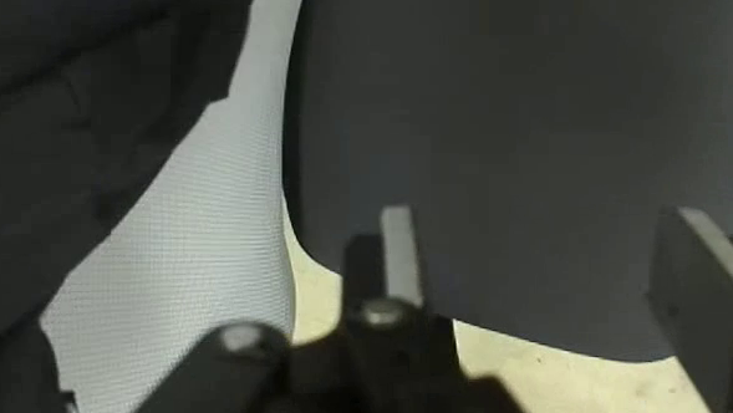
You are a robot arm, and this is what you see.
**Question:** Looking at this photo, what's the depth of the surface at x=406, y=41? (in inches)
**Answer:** about 30.3 inches

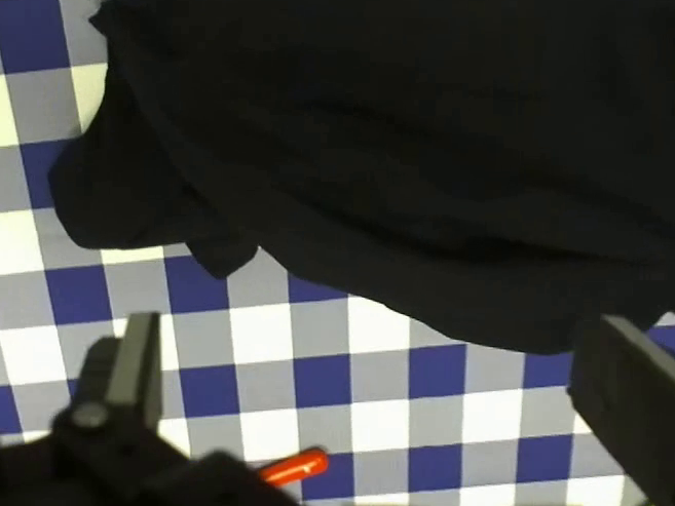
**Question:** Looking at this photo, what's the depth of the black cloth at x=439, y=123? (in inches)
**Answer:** about 17.1 inches

